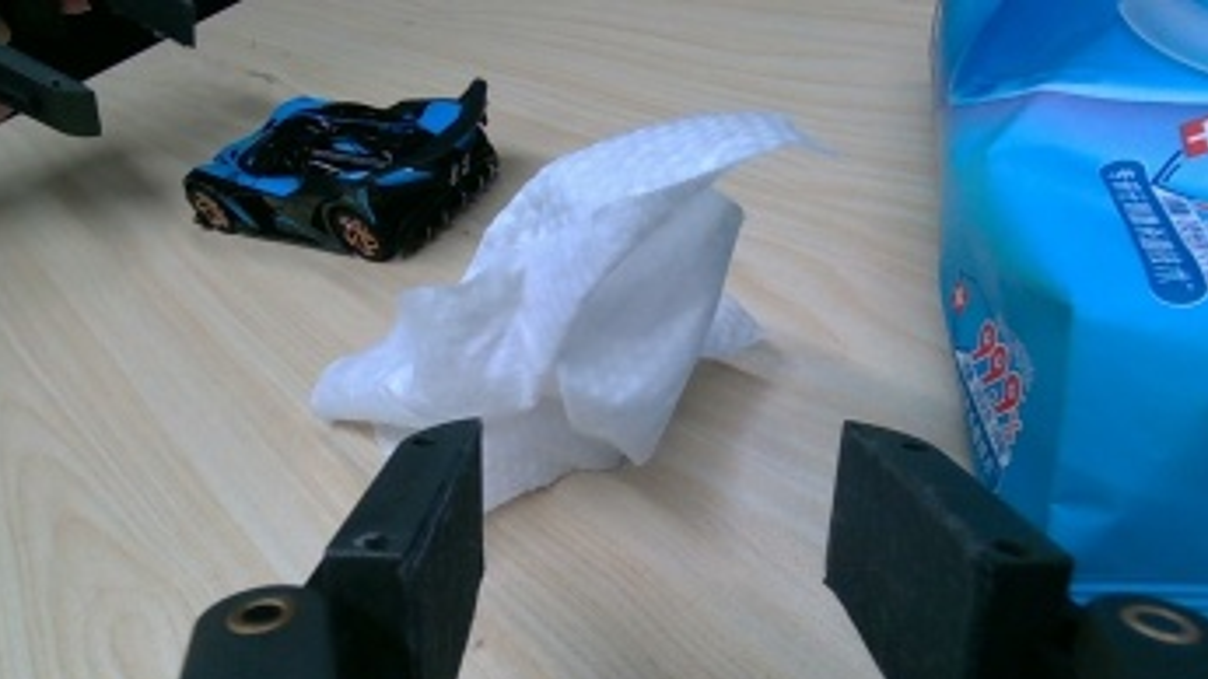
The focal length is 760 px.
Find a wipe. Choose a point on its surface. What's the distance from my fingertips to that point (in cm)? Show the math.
Where the fingertips would meet: at (643, 464), depth ≈ 11.2 cm
Wipe: at (551, 348), depth ≈ 14.4 cm
Ahead = object depth - fingertip depth = 14.4 - 11.2 = 3.2 cm
Right of the fingertips ≈ -1.5 cm
Down from the fingertips ≈ -2.0 cm
Total distance = √(ahead² + right² + down²) = √(3.2² + (-1.5)² + (-2.0)²) = 4.1 cm
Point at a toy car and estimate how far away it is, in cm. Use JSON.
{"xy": [351, 180], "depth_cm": 25.8}
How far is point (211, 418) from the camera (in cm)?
23.2
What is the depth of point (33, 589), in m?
0.201
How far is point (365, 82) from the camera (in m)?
0.394
